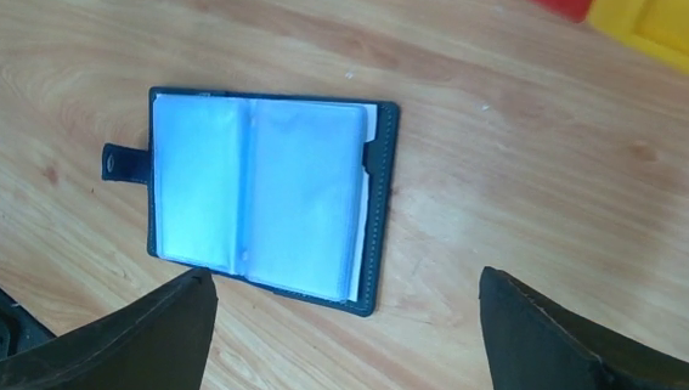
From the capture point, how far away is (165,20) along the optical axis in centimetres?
31.3

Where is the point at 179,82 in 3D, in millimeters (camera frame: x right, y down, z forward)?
(-97, -66, 311)

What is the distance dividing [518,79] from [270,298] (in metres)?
0.169

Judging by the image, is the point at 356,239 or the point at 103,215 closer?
the point at 356,239

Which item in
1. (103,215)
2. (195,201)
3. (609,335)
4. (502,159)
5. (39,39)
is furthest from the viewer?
(39,39)

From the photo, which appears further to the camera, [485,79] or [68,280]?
[68,280]

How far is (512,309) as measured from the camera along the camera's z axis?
11.5 cm

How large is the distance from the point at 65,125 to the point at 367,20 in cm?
23.9

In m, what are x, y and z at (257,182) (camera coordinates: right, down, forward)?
(-0.046, -0.006, 0.274)

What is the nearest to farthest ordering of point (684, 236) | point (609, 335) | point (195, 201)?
1. point (609, 335)
2. point (684, 236)
3. point (195, 201)

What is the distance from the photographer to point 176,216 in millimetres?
305

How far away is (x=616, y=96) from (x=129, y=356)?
19.1cm

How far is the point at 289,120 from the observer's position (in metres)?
0.261

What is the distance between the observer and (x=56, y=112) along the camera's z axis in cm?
37.0

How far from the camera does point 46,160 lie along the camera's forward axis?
0.378 m

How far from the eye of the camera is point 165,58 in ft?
1.033

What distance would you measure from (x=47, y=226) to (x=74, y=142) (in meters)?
0.071

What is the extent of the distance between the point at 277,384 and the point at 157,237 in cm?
11.3

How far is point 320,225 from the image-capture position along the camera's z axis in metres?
0.256

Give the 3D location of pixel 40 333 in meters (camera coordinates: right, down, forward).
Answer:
(-0.233, 0.106, 0.393)

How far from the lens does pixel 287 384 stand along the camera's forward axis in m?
0.284

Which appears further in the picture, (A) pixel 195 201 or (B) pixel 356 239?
(A) pixel 195 201

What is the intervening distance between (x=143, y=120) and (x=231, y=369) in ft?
0.531
